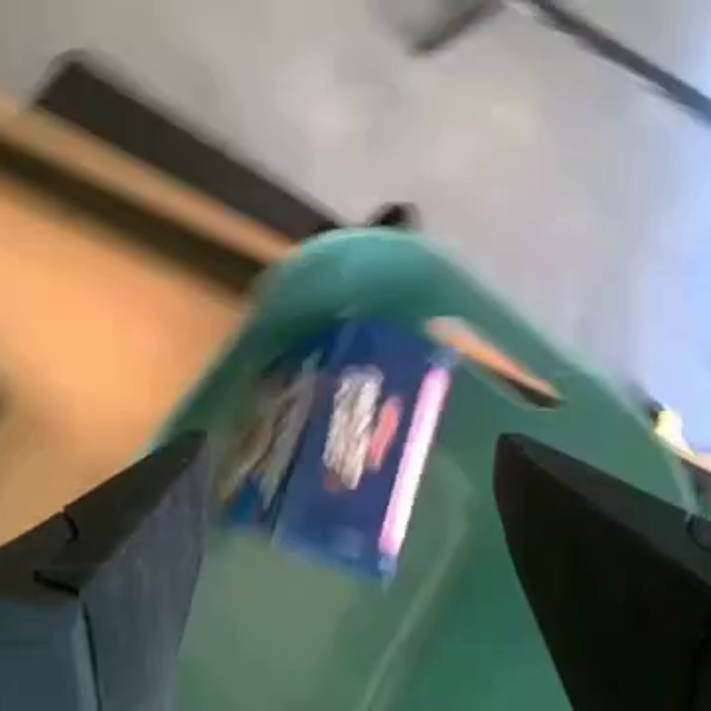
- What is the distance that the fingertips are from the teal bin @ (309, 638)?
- 22.0 cm.
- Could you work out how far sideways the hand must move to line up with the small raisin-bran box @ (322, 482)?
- 0.4 cm left.
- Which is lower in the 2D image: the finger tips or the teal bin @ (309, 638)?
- The teal bin @ (309, 638).
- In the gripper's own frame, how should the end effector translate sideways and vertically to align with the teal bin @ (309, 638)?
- 0.7 cm left, 17.3 cm down.
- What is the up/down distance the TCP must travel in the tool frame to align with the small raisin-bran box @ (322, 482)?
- 4.4 cm down.
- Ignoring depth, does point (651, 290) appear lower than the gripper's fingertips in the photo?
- No.
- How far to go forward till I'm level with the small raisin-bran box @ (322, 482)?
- 6.4 cm.
